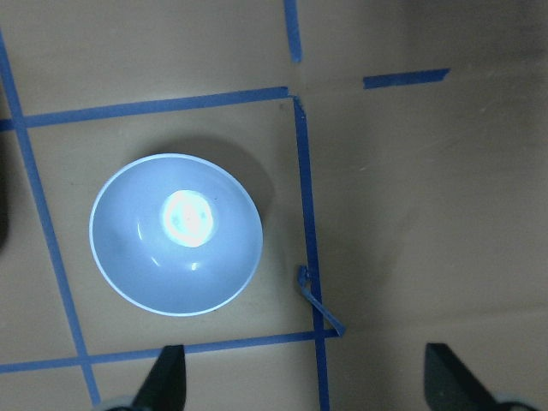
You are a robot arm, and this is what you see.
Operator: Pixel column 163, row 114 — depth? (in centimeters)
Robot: I'd estimate 34 cm.
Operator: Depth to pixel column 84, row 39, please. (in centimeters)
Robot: Approximately 32 cm.
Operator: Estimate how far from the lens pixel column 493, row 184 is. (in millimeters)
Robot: Maybe 362 mm.
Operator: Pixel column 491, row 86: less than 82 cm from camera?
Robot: yes
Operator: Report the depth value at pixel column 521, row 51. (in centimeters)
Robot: Looks like 33 cm.
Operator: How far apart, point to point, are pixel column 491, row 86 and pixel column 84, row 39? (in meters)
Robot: They're about 0.34 m apart.
